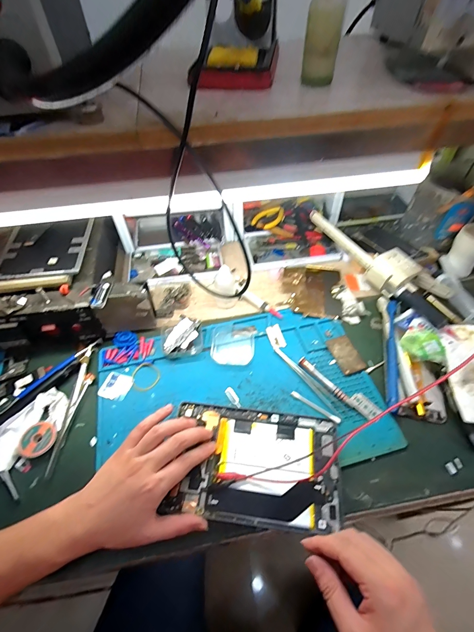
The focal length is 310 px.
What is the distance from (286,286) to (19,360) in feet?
1.460

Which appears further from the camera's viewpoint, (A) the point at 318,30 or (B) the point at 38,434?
(B) the point at 38,434

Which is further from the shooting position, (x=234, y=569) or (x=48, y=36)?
(x=234, y=569)

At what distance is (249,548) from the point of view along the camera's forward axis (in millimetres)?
963

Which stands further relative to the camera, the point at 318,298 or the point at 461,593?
the point at 461,593

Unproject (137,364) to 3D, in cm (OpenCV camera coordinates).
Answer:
(-15.0, 7.3, 46.7)

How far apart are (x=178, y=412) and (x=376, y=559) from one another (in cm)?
25.9

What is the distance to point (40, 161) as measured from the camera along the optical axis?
0.952 feet

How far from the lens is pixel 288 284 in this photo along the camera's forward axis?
1.826 ft

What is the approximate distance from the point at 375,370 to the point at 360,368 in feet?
0.078

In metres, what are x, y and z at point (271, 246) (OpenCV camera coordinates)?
(0.072, -0.142, 0.639)

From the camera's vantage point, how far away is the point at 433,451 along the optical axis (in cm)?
38.6

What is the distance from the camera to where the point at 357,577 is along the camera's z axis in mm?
268

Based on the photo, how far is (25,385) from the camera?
451 millimetres

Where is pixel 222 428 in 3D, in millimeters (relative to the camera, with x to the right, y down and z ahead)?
(-18, 145, 402)

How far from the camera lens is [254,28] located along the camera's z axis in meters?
0.348

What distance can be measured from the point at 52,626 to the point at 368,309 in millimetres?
875

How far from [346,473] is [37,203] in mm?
455

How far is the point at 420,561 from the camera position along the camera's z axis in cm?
118.6

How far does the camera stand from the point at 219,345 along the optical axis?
48.3cm

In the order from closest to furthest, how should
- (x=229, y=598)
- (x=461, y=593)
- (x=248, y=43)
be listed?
1. (x=248, y=43)
2. (x=229, y=598)
3. (x=461, y=593)

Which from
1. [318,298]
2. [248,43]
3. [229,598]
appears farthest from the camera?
[229,598]

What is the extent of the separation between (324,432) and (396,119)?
0.361 m
